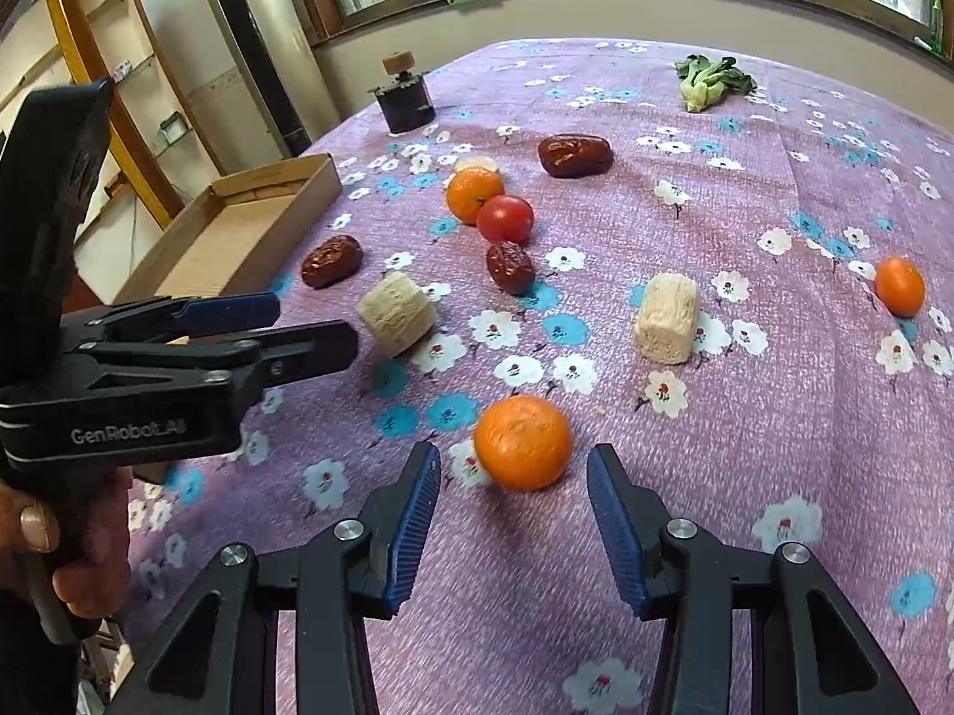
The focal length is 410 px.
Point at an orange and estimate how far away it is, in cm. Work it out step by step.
Position in the image: (522, 437)
Edges: (477, 456), (571, 429)
Apparent span = √((571 - 477)² + (456 - 429)²) = 98 px
Physical span ≈ 3.4 cm
Depth = focal length × physical span / apparent span = 410 × 3.4 / 98 = 14.2 cm
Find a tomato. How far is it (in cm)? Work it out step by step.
Position in the image: (507, 218)
Edges: (476, 217), (533, 220)
Apparent span = √((533 - 476)² + (220 - 217)²) = 57 px
Physical span ≈ 3.2 cm
Depth = focal length × physical span / apparent span = 410 × 3.2 / 57 = 23.0 cm
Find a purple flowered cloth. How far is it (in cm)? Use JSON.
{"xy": [835, 425], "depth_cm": 12.0}
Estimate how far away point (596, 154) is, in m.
0.242
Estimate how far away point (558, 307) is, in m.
0.194
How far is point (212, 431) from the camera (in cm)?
7.7
